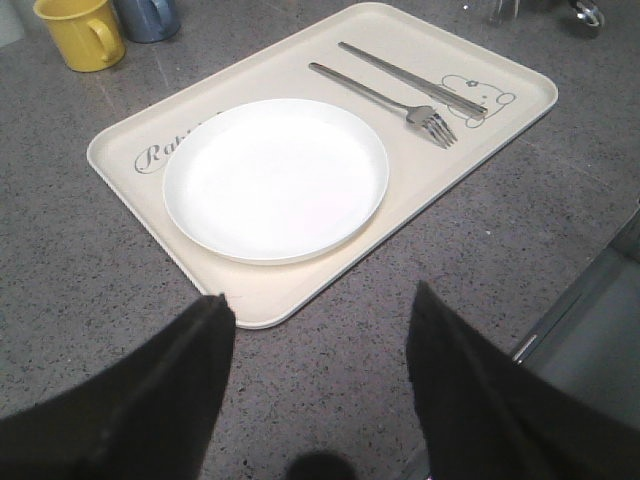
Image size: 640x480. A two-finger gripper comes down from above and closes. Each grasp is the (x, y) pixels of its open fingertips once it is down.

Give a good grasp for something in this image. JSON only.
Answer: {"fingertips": [[394, 134], [447, 110]]}

